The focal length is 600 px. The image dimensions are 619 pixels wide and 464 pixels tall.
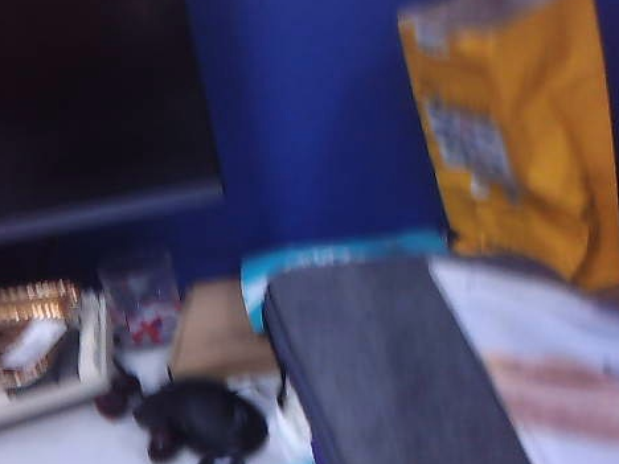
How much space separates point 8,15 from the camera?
0.468 metres

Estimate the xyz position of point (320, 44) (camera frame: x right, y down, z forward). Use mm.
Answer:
(12, -198, 635)

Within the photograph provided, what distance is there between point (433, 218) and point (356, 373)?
0.366 m

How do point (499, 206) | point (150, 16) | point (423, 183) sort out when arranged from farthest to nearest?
point (423, 183) > point (499, 206) > point (150, 16)

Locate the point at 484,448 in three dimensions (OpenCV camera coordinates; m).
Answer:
(0.097, 0.121, 0.344)

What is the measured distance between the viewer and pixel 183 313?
2.153 ft

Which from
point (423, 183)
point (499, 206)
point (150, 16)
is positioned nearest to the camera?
point (150, 16)

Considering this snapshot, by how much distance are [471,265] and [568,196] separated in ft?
0.383

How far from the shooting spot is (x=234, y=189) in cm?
68.1

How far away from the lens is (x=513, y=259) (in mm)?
553

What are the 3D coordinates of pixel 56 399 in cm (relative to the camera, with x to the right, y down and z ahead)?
(-23.3, 15.5, 54.7)

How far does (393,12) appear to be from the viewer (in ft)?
2.079

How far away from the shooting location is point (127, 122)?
0.509 m

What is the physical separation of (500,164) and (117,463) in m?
0.426

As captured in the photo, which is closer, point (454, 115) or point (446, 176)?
point (454, 115)

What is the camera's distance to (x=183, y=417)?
1.612 ft

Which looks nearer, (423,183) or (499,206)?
(499,206)

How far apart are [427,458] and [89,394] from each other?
347 mm

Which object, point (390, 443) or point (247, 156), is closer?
point (390, 443)

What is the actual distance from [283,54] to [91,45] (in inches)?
8.49

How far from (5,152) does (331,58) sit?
0.336 metres

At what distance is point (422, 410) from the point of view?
36.9 cm

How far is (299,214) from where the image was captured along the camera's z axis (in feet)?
2.304
